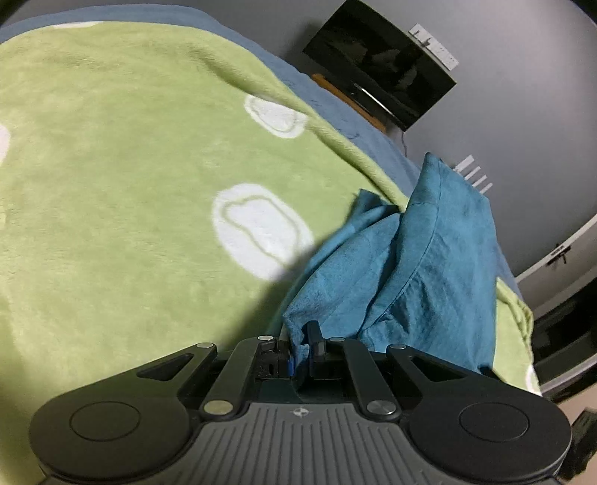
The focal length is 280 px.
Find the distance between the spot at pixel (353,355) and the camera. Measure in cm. From where the picture was taken, the spot at pixel (353,355) is about 9.1 cm away.
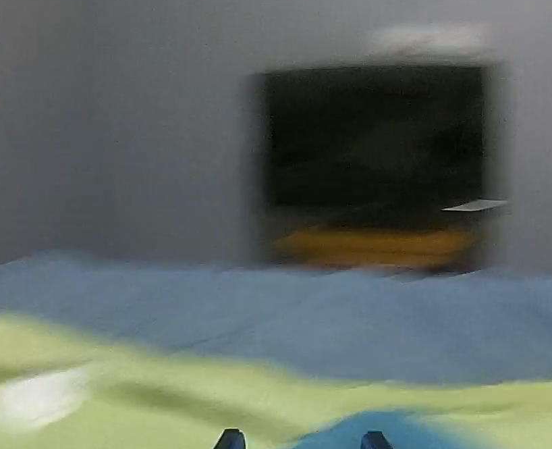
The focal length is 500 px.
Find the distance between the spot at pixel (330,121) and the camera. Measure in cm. From where the picture was taken, the spot at pixel (330,121) is about 184.4 cm away.
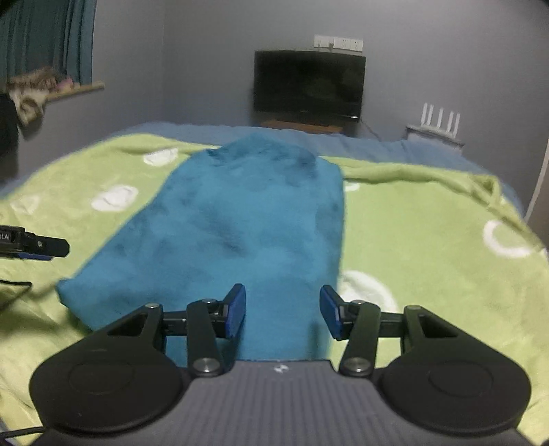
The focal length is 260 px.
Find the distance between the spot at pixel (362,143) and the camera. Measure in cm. From where the picture was taken, the spot at pixel (362,143) is about 84.4 cm away.
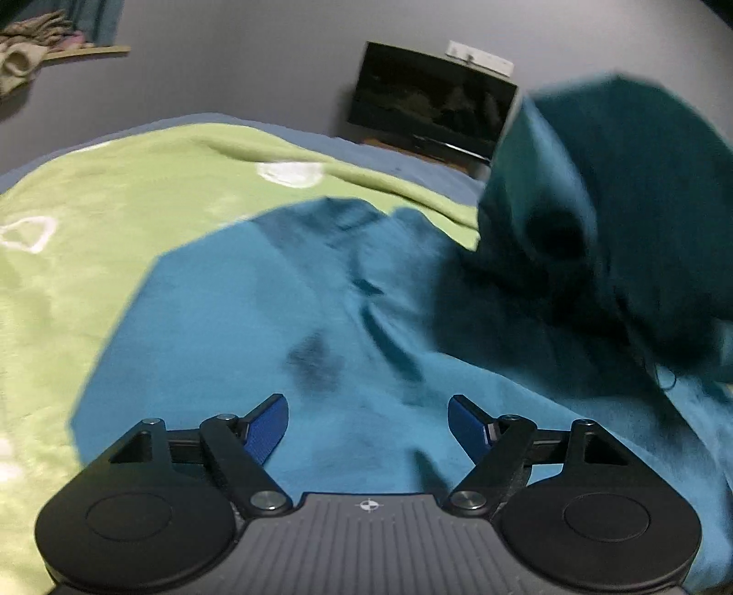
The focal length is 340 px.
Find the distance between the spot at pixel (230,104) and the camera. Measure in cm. From where the picture was taken, the spot at pixel (230,104) is about 198.5 cm away.
